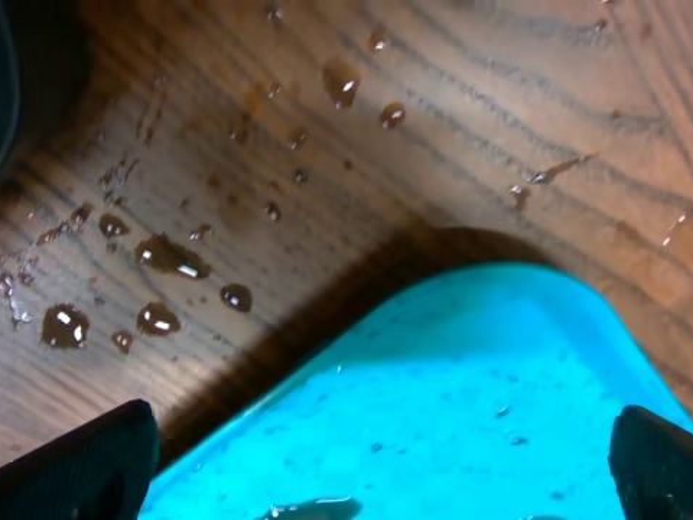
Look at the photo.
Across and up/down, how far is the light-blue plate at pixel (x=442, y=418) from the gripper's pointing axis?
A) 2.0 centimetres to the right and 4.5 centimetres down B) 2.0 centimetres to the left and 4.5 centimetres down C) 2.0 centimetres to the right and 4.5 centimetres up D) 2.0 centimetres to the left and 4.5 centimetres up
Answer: A) 2.0 centimetres to the right and 4.5 centimetres down
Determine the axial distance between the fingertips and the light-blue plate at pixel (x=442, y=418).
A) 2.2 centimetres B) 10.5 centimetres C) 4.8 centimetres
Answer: C) 4.8 centimetres
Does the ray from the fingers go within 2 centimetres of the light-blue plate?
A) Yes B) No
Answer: B) No
